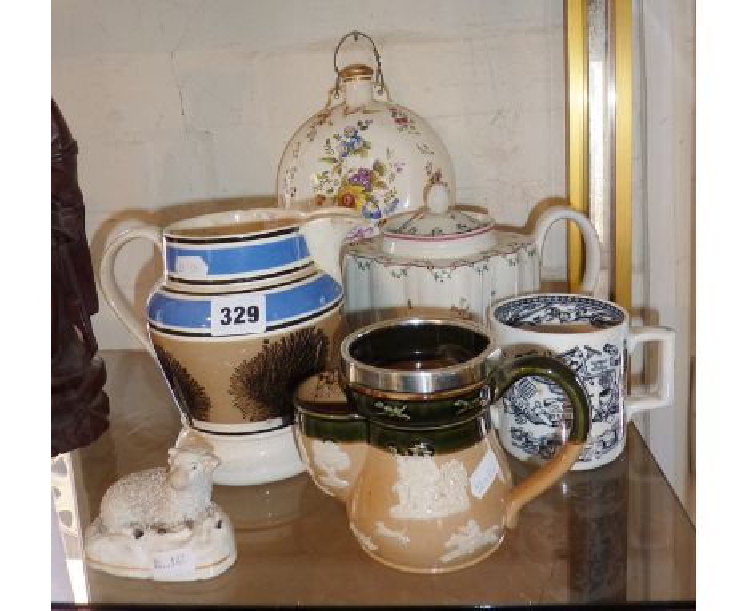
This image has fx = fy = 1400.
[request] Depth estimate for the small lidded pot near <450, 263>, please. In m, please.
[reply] 0.874 m
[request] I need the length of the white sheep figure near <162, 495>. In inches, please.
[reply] 2.8 in
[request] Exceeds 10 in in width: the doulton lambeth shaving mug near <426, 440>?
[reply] Nope
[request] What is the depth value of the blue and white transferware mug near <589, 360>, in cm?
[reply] 82.7 cm
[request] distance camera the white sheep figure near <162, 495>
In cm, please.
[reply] 76.5 cm
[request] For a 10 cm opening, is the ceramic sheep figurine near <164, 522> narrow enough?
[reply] Yep
